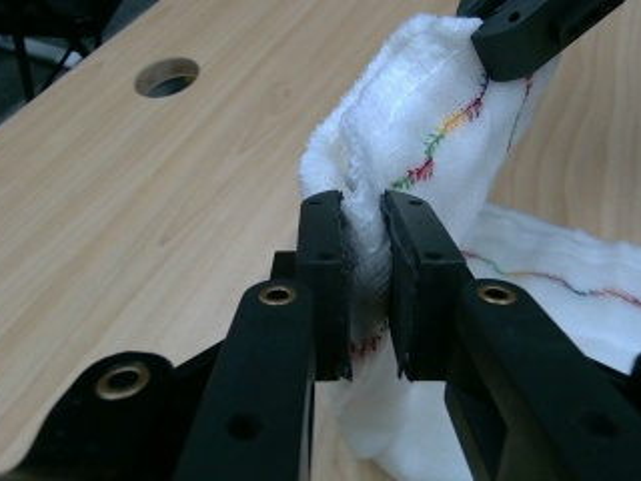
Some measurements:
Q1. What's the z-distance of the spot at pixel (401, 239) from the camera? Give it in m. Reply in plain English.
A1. The spot at pixel (401, 239) has a depth from the camera of 0.088 m.

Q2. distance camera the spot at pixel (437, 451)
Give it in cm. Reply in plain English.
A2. In camera coordinates, the spot at pixel (437, 451) has a depth of 15.9 cm.

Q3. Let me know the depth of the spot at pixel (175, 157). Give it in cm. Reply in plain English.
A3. The camera sees the spot at pixel (175, 157) at a depth of 27.7 cm.

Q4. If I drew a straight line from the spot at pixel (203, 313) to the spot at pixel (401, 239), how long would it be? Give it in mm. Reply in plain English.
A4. The real-world distance between the spot at pixel (203, 313) and the spot at pixel (401, 239) is approximately 148 mm.

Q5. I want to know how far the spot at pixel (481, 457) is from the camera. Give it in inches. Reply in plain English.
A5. The spot at pixel (481, 457) lies at roughly 2.5 in from the camera.

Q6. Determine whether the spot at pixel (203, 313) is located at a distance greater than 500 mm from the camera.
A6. nope

